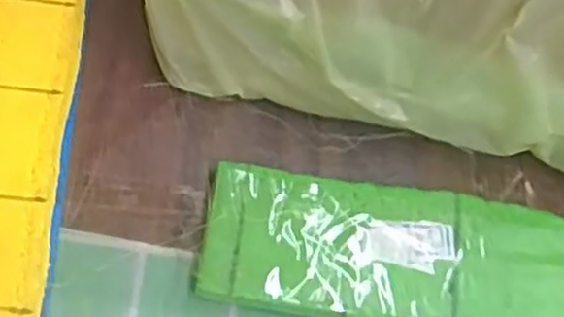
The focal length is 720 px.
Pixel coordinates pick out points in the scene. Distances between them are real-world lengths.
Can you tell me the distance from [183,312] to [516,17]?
159mm

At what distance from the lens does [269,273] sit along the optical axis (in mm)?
275

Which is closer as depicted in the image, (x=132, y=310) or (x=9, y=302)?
(x=9, y=302)

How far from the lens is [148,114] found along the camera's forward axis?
30.7cm

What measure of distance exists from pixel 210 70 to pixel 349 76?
0.189 feet

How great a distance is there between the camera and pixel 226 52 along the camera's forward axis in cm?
28.9

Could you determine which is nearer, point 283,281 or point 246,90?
point 283,281

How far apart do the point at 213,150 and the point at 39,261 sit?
0.294ft

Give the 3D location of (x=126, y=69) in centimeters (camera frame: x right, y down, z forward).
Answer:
(-6.8, -3.9, 31.3)

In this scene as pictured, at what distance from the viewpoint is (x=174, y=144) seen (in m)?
0.304

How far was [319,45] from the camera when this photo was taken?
0.906 feet

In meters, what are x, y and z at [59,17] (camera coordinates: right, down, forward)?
(-0.091, -0.058, 0.288)

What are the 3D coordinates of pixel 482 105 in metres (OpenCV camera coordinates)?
(0.077, -0.020, 0.291)

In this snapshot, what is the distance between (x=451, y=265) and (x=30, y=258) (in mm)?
160

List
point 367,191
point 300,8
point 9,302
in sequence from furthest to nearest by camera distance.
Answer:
point 367,191
point 300,8
point 9,302

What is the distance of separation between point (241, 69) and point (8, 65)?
9.3 centimetres

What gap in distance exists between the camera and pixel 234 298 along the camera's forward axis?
0.272m

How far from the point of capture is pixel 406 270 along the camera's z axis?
0.287m

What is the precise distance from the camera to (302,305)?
27.6 centimetres

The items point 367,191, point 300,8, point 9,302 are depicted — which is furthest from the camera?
point 367,191

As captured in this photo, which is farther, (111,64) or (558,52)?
(111,64)

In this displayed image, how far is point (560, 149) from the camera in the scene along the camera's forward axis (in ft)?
1.024

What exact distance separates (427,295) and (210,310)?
0.272ft
